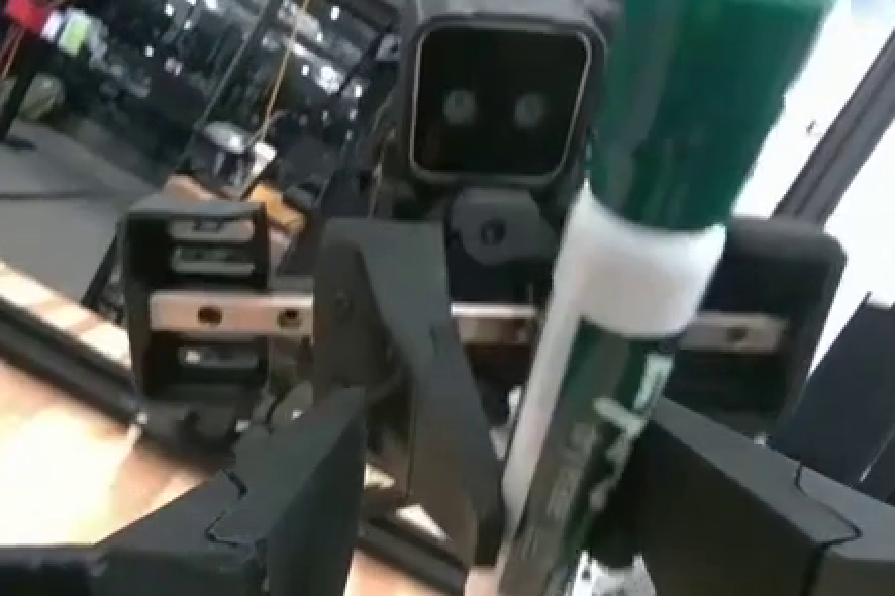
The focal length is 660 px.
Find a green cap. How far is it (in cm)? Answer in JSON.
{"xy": [716, 39], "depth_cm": 5.6}
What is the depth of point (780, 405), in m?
0.187
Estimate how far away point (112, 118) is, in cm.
410.2
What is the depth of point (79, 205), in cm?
388.5
